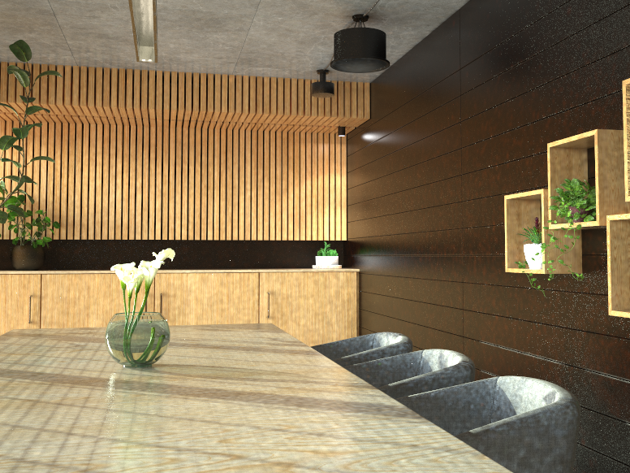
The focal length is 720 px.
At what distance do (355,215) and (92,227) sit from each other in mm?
3255

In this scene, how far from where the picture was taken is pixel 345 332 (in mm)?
8922

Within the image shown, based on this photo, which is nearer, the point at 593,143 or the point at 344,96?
the point at 593,143

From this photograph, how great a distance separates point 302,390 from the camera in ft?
9.00

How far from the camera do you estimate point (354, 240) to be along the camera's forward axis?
9.21 meters

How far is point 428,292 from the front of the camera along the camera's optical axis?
662cm

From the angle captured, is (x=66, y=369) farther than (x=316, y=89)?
No

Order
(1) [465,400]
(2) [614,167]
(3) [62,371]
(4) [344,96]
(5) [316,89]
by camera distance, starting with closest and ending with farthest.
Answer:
(1) [465,400]
(3) [62,371]
(2) [614,167]
(5) [316,89]
(4) [344,96]

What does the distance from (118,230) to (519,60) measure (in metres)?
5.72

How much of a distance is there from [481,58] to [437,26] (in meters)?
1.06

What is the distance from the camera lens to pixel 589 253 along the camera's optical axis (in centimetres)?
408

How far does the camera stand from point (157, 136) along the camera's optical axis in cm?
911

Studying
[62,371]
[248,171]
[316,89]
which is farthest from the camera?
[248,171]

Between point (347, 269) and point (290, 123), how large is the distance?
1.93 m

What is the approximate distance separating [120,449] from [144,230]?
24.0 feet

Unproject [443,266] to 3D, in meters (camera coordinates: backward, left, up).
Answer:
(-6.25, -1.12, -0.26)

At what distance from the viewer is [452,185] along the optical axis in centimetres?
606

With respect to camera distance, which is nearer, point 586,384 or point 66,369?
point 66,369

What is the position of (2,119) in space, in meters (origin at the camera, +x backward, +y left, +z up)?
(-8.65, 3.71, 1.40)

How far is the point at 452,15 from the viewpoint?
6.06m

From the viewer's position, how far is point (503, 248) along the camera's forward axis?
202 inches

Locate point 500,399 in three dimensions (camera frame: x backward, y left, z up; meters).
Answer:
(-3.00, -0.77, -0.68)

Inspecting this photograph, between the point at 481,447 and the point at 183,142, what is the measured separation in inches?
291
